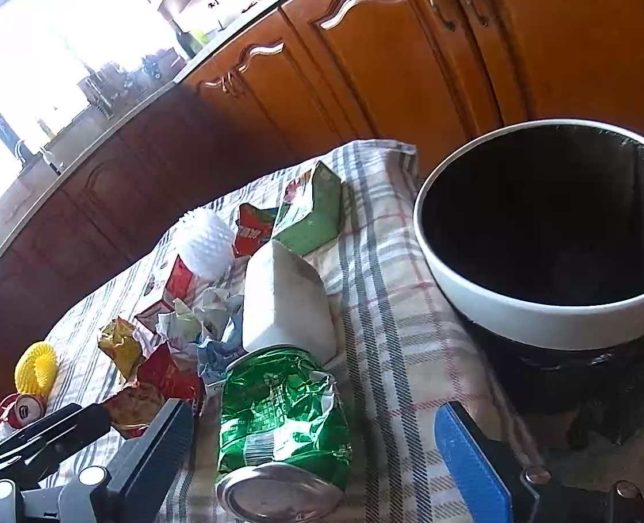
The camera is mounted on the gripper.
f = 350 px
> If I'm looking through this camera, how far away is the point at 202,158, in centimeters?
158.5
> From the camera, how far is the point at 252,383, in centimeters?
16.7
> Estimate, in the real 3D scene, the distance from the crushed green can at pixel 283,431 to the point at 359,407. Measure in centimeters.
4.6
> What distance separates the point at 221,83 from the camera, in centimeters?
121.3
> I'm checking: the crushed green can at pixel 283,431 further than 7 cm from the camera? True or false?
true
